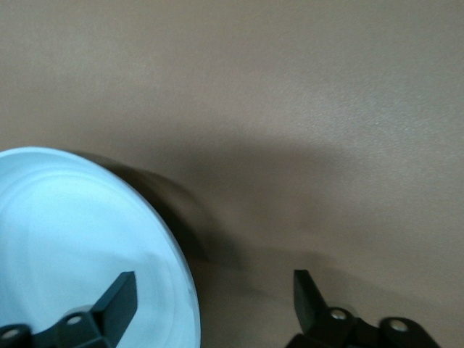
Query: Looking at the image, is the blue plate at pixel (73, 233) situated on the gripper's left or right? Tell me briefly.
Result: Should be left.
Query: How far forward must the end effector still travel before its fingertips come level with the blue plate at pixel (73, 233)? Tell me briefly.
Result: About 1.4 inches along the axis.
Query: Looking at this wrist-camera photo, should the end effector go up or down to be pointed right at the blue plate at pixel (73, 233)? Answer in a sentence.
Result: That's a move up.
